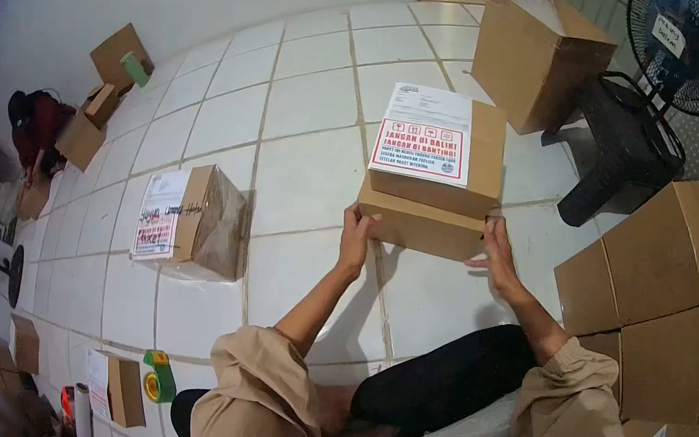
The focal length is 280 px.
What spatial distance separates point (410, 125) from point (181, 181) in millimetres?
502

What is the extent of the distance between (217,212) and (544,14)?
1.05 metres

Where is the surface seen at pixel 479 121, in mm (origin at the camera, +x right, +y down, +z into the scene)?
(218, -166, 424)

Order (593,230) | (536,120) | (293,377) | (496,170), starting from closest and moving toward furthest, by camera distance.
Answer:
(293,377) < (496,170) < (593,230) < (536,120)

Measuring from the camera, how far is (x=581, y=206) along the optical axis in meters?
0.52

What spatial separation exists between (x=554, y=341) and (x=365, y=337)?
1.195 ft

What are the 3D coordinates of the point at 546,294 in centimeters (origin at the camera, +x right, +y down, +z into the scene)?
(45.0, 17.5, 51.8)

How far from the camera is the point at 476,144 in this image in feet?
1.32

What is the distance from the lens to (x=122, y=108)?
1.12 meters

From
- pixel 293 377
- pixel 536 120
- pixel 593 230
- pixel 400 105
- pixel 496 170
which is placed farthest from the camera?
pixel 536 120

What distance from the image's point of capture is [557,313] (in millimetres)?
498

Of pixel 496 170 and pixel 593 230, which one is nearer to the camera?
pixel 496 170

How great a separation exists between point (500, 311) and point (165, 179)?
83.7cm

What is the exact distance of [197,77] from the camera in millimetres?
1073

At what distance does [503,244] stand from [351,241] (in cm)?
23.9

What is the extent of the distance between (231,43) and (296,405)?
61.35 inches

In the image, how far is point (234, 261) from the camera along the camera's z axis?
62.9cm

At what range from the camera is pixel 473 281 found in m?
0.57

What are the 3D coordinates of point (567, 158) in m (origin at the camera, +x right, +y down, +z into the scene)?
(0.649, -0.184, 0.646)

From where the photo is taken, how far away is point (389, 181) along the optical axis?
45.0 cm

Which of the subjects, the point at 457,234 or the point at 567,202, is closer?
the point at 457,234

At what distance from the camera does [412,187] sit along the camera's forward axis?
1.442ft

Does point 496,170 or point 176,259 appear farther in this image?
point 176,259
